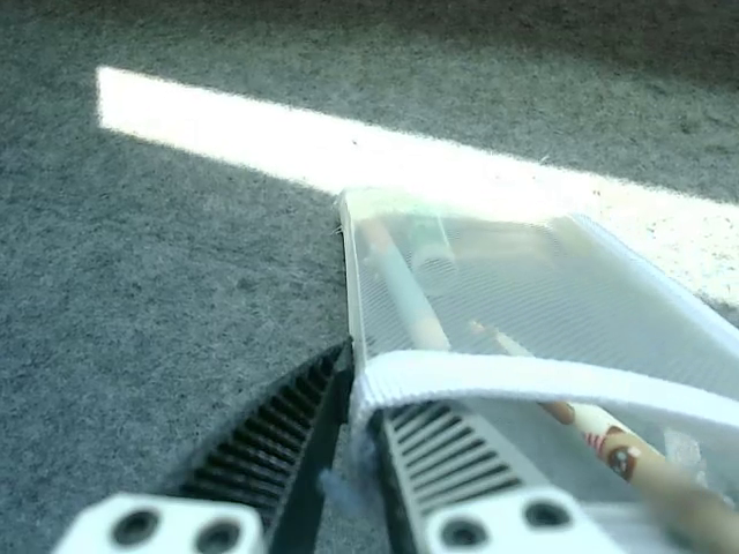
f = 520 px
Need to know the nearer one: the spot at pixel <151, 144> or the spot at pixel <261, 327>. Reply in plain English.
Looks like the spot at pixel <261, 327>.

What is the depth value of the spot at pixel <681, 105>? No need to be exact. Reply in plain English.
Around 33 cm.

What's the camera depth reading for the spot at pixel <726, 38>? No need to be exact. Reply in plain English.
Its depth is about 35 cm.

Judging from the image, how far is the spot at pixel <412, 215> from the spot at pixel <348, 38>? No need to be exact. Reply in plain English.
About 14 cm, straight-line.

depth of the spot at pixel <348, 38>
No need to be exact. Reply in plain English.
It's roughly 35 cm from the lens.

